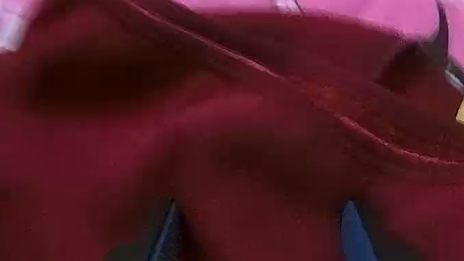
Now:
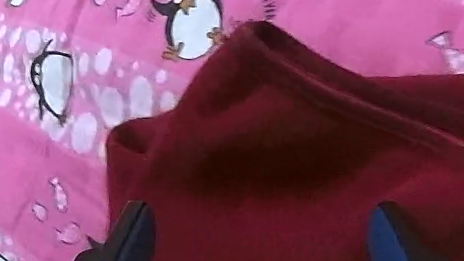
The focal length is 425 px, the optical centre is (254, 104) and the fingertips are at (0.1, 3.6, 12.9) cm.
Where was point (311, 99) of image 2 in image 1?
[126, 19]
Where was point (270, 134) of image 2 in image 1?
[92, 53]
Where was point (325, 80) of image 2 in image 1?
[143, 4]
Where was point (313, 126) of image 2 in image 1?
[129, 46]
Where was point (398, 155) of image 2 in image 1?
[202, 77]
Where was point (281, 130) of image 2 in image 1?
[101, 50]
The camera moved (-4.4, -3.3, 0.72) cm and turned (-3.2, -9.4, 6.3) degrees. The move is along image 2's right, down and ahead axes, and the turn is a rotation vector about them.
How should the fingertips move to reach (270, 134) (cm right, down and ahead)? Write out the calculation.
Same point in image 1: (92, 53)
Lens distortion: too large to triangulate
Depth by eye ≈ 13.5 cm
Right of the camera = (x - centre x) · depth / focal length = (270 - 254) · 13.5 / 425 = 0.5 cm
Down from the camera = (y - centre y) · depth / focal length = (134 - 104) · 13.5 / 425 = 1.0 cm
Offset = (right, down, depth) - fingertips = (0.5, 1.0, 13.5) - (0.1, 3.6, 12.9) = (0.4, -2.6, 0.6) cm
If I closed now, would that point be between the fingertips? no
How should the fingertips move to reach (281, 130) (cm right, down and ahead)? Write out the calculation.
Same point in image 1: (101, 50)
Lens distortion: too large to triangulate
Depth by eye ≈ 13.4 cm
Right of the camera = (x - centre x) · depth / focal length = (281 - 254) · 13.4 / 425 = 0.9 cm
Down from the camera = (y - centre y) · depth / focal length = (130 - 104) · 13.4 / 425 = 0.8 cm
Offset = (right, down, depth) - fingertips = (0.9, 0.8, 13.4) - (0.1, 3.6, 12.9) = (0.8, -2.8, 0.5) cm
If I closed now, would that point be between the fingertips? no
